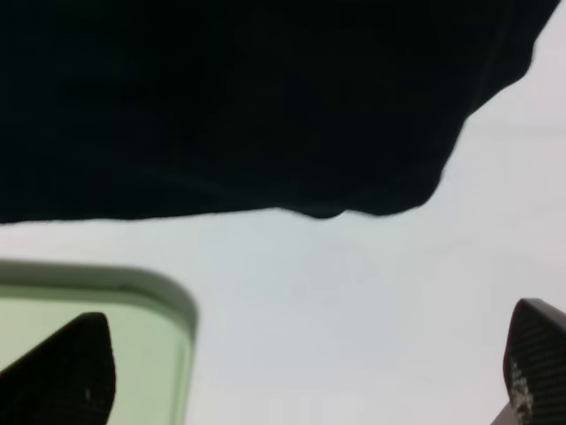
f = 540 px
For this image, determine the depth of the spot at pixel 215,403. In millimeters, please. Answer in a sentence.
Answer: In camera coordinates, the spot at pixel 215,403 has a depth of 294 mm.
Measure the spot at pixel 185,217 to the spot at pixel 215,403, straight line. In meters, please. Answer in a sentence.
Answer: Between the spot at pixel 185,217 and the spot at pixel 215,403, the distance is 0.129 m.
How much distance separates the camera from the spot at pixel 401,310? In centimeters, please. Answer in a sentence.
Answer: From the lens, the spot at pixel 401,310 is about 26.3 cm away.
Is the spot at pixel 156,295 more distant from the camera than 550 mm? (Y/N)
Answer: N.
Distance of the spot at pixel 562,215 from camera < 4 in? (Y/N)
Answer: N.
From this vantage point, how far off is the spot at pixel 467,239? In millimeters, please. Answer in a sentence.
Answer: The spot at pixel 467,239 is at a depth of 241 mm.
